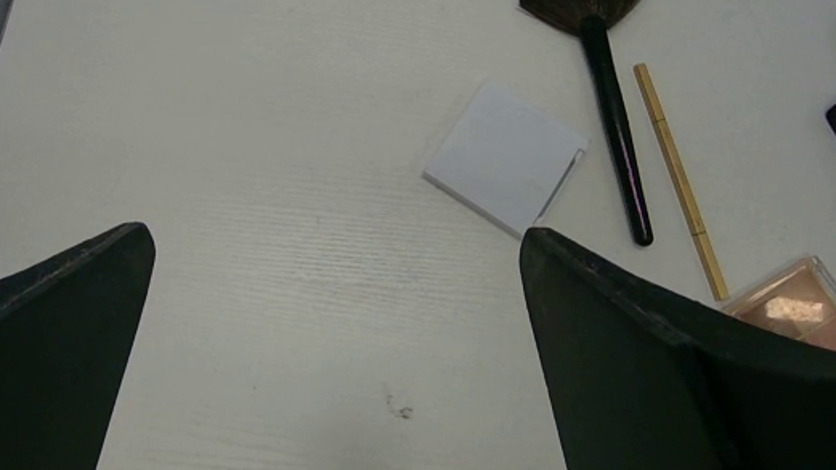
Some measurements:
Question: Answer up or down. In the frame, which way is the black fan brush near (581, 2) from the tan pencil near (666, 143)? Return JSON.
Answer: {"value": "up"}

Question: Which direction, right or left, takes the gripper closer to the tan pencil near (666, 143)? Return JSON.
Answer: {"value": "right"}

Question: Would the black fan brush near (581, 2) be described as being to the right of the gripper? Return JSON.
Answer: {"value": true}

